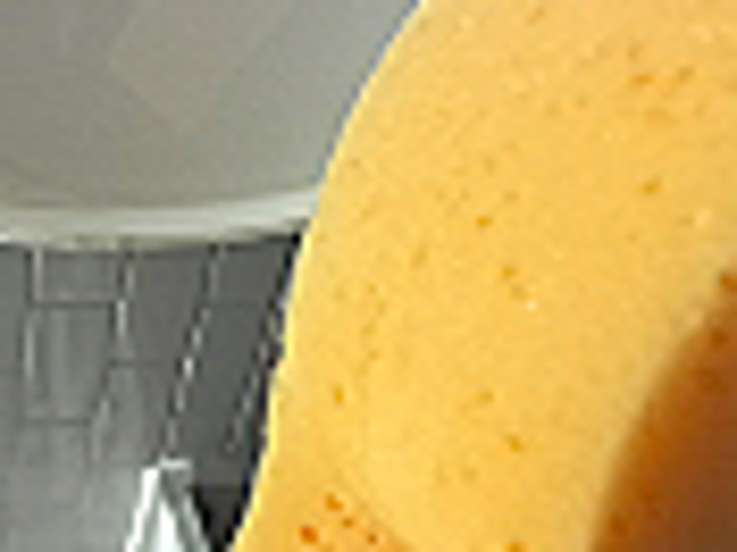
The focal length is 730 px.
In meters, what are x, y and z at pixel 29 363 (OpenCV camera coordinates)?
(-0.324, 0.085, 0.710)

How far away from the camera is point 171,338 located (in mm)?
756

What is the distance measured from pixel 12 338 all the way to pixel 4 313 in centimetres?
3.0

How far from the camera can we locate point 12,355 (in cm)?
69.8

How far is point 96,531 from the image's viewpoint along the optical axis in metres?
0.881

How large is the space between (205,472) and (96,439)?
138mm

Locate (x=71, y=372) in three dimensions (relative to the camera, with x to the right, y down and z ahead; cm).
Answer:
(-29.4, 9.6, 73.3)

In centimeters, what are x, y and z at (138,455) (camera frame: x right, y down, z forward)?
(-26.1, 20.5, 83.5)

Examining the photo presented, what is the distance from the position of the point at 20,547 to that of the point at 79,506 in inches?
3.38

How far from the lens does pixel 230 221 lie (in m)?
0.336

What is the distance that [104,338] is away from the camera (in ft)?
2.381

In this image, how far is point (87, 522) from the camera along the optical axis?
0.866 m

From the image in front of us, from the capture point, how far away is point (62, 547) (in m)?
0.876

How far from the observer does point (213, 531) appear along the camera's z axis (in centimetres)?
90.9

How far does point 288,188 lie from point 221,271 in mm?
405

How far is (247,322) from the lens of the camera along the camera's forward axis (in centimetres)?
77.7
